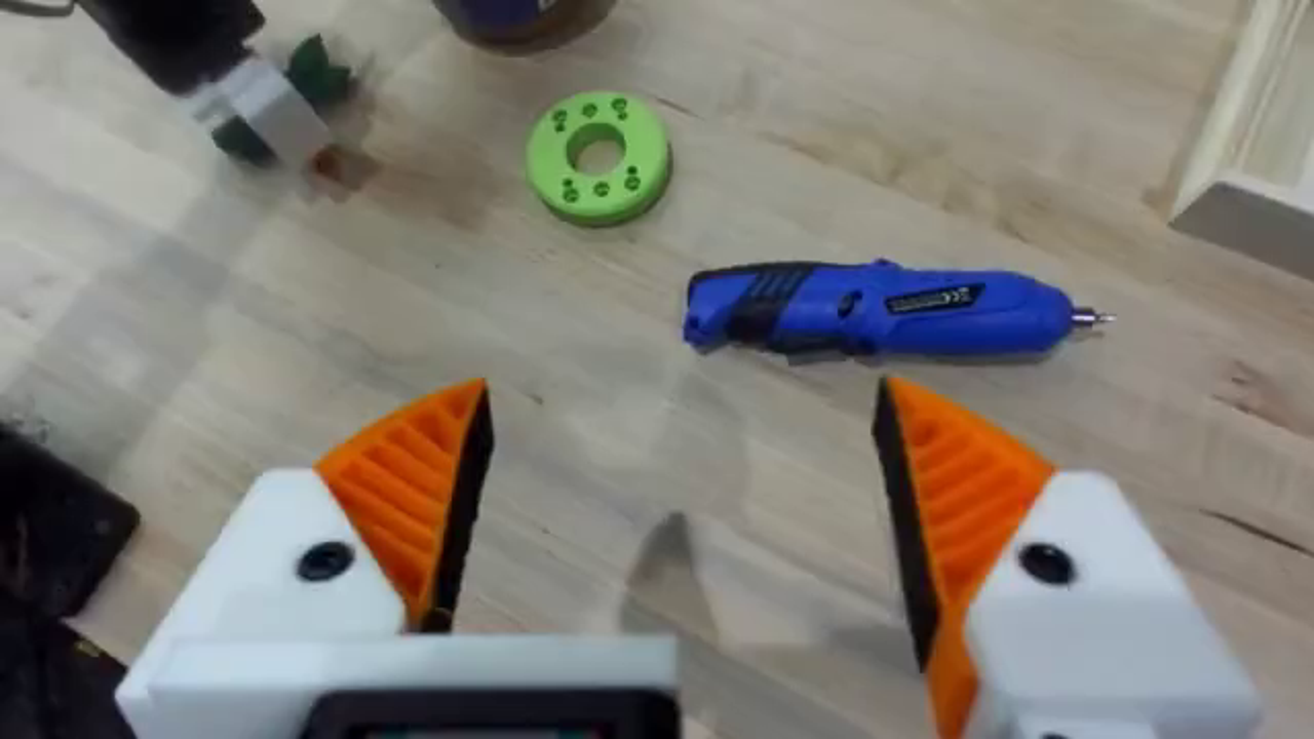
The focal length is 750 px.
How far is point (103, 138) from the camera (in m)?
0.534
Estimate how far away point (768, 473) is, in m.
0.416
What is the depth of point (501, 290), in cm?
46.6
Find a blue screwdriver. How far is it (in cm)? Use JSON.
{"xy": [787, 306], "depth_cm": 40.4}
